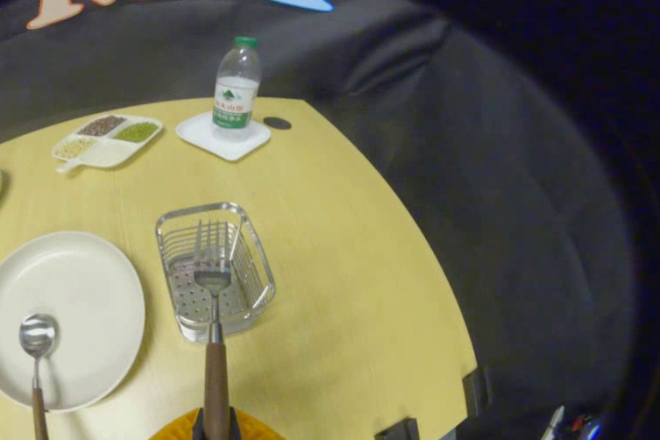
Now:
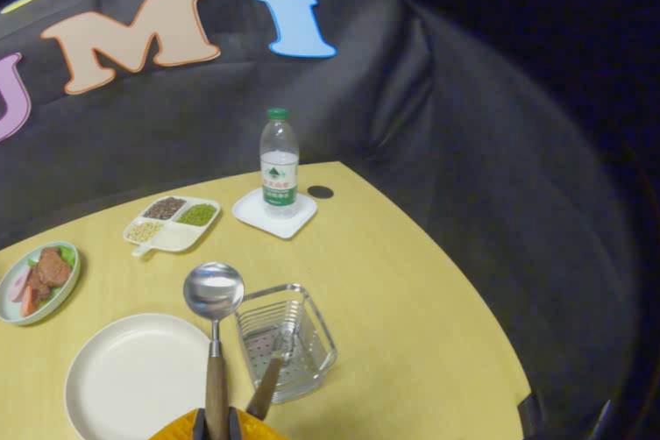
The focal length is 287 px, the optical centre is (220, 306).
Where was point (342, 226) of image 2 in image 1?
[295, 158]
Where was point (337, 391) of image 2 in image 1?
[271, 332]
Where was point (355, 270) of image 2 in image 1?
[303, 203]
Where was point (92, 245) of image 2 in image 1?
[17, 164]
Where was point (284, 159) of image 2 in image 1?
[242, 84]
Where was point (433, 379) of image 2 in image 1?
[378, 331]
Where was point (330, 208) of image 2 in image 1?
[284, 138]
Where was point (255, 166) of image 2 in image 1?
[209, 91]
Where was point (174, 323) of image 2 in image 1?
[94, 243]
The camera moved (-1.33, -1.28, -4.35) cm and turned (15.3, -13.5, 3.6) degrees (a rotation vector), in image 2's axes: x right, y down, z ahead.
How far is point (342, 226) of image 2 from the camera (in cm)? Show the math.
Match in image 1: (295, 158)
Lens distortion: too large to triangulate
Depth by eye ≈ 47.6 cm
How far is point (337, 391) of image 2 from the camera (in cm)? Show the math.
Match in image 1: (271, 332)
Lens distortion: too large to triangulate
Depth by eye ≈ 29.5 cm
